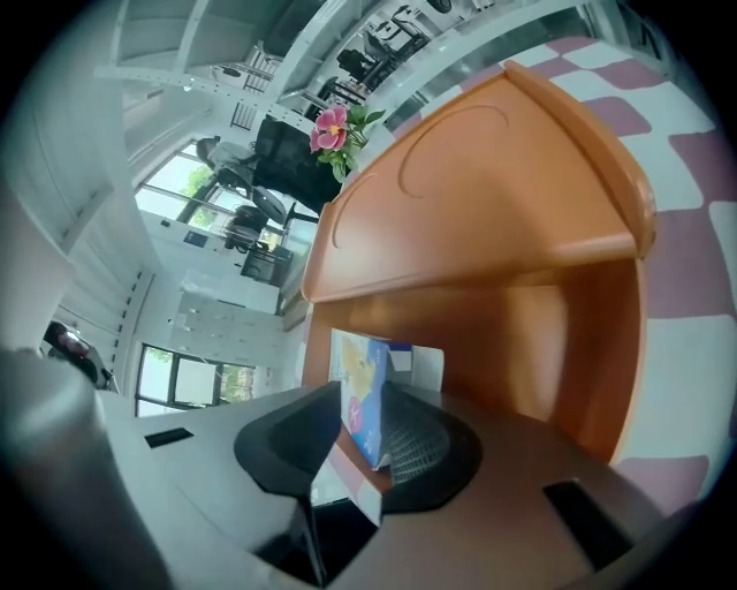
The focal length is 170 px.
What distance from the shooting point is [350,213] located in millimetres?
168

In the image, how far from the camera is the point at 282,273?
120.81 inches

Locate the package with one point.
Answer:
[359,392]

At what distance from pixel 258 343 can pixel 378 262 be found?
3.037 meters

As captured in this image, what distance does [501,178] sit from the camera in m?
0.057

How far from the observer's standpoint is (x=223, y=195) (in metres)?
3.116

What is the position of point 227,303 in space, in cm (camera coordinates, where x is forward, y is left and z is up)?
(232.2, 221.9, -14.3)

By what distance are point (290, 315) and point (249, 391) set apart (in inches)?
61.63

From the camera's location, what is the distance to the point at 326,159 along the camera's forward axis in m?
0.220

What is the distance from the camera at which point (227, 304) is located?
91.18 inches

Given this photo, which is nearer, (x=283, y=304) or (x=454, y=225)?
(x=454, y=225)

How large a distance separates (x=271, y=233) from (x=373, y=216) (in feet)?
13.643

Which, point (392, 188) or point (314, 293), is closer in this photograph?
point (392, 188)

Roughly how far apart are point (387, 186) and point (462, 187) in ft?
0.229

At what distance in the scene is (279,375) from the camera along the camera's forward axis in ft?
8.405

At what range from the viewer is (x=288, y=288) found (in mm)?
2632

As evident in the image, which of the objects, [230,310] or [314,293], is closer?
[314,293]

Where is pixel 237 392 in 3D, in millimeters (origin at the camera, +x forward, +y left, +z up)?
(2285, 2169, -1634)
